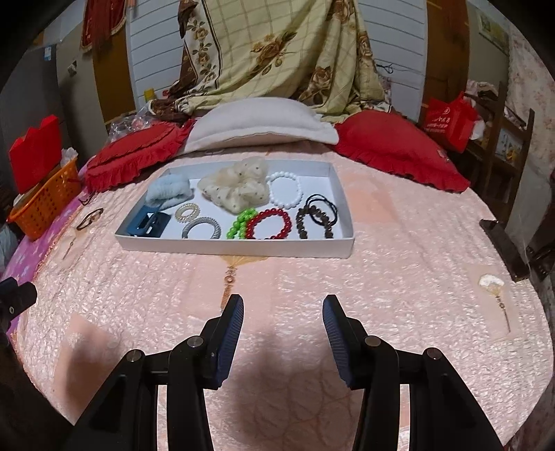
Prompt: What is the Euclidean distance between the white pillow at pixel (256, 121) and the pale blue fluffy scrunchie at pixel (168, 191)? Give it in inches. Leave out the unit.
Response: 10.6

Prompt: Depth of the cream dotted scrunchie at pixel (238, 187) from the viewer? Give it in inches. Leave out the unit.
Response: 12.5

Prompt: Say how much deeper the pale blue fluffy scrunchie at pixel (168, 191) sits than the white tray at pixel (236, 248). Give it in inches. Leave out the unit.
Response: 2.8

